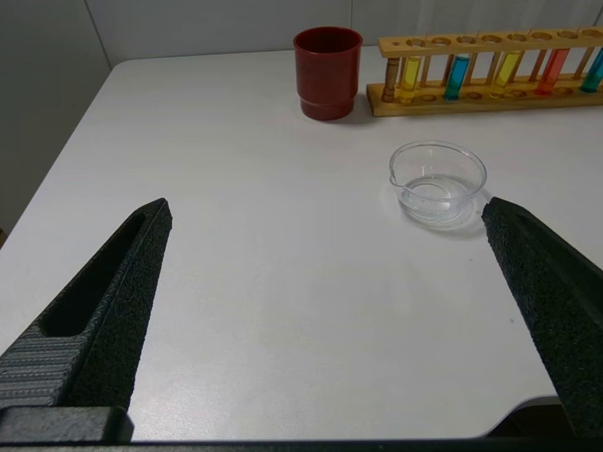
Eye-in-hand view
- point (379, 360) camera depth: 29.0 cm
- point (94, 182) camera distance: 44.8 cm
- how much farther point (264, 58) is than point (273, 196): 21.4 cm
- point (140, 225) observed depth: 10.6 cm
- distance point (332, 81) to point (140, 225): 41.1 cm
